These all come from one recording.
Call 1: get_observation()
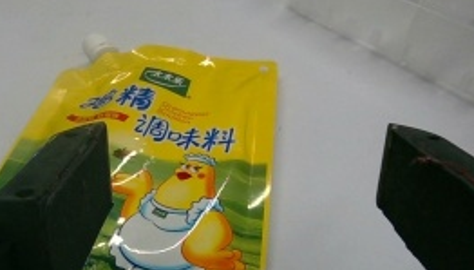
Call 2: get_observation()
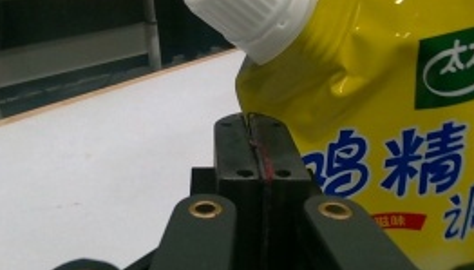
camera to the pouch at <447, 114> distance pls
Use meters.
0.109 metres

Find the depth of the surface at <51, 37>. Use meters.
1.548 metres

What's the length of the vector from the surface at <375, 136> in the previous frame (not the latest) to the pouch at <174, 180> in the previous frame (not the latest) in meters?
0.136 metres

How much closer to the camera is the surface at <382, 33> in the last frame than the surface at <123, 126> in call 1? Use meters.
0.120 metres

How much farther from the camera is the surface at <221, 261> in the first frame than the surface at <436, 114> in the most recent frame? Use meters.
0.070 metres

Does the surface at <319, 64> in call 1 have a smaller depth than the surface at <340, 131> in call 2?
no

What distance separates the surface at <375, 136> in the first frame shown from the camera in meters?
0.262 metres

